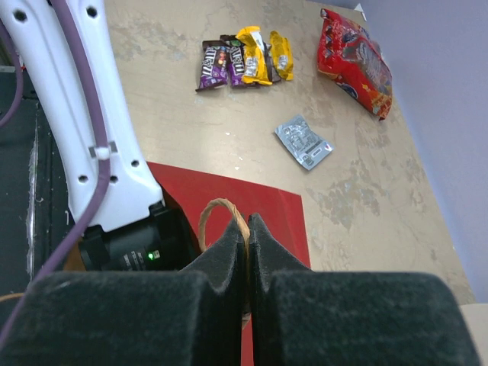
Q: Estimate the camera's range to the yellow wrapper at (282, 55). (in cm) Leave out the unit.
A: 64.1
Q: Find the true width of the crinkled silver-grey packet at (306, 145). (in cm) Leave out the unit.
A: 10.4
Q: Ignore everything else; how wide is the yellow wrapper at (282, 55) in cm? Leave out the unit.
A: 4.2
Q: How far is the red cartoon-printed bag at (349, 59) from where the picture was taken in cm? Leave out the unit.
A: 62.0
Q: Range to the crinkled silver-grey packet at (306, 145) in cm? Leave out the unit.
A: 60.7
